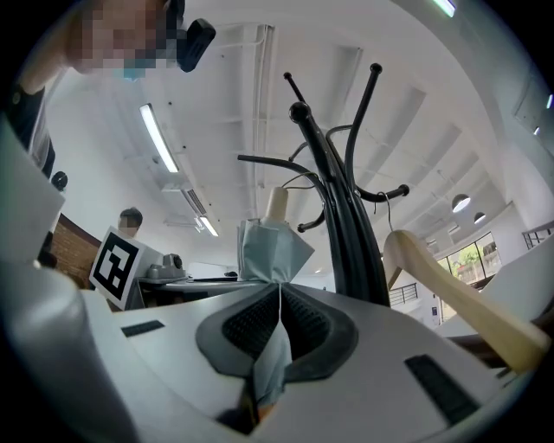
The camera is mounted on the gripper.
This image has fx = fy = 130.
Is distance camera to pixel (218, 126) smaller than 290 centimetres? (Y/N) Y.
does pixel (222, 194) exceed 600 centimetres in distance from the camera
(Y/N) N.
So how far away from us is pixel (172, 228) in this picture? Approx. 347.2 centimetres.
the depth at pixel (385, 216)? Approx. 361.3 centimetres.
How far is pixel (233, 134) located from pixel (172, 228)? Approx. 352.8 centimetres.
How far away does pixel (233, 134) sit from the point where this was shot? Approx. 190.5 centimetres.
